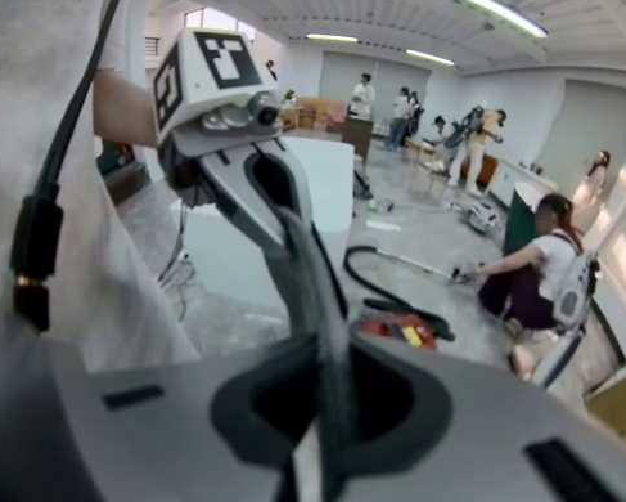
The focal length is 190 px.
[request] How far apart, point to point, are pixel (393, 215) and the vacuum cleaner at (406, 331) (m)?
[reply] Somewhere around 1.57 metres.
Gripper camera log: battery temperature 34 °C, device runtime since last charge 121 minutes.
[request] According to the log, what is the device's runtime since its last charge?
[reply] 121 minutes
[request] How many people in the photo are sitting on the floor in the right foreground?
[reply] There is one person sitting on the floor there.
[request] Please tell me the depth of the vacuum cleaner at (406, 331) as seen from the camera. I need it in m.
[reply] The depth is 0.53 metres.
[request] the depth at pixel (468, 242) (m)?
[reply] Roughly 1.58 metres from the viewpoint.
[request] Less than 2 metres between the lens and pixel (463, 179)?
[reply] No.
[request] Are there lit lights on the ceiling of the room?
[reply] Yes, there are lit lights on the ceiling.
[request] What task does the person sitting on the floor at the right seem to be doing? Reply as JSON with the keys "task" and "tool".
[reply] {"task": "cleaning the floor", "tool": "vacuum hose or wand"}
